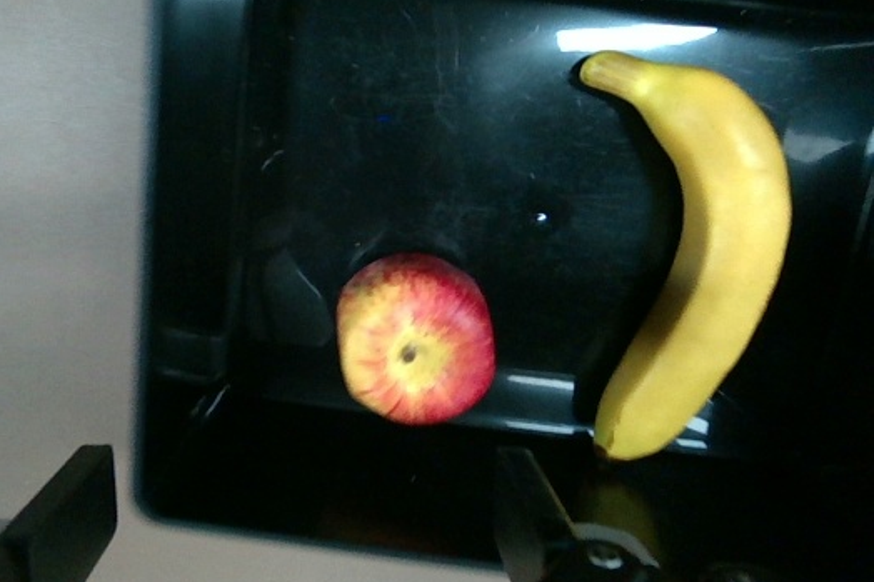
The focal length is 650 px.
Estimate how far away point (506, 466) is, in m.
0.142
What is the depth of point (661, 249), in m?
0.311
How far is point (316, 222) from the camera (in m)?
0.322
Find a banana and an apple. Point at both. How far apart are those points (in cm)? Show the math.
Banana: pixel (701, 274), depth ≈ 27.7 cm
Apple: pixel (417, 336), depth ≈ 26.2 cm
Difference across the image ≈ 12.7 cm
Depth difference = 27.7 − 26.2 = 1.5 cm
Straight-line distance = √(difference across the image² + depth difference²) = √(12.7² + 1.5²) = 12.8 cm
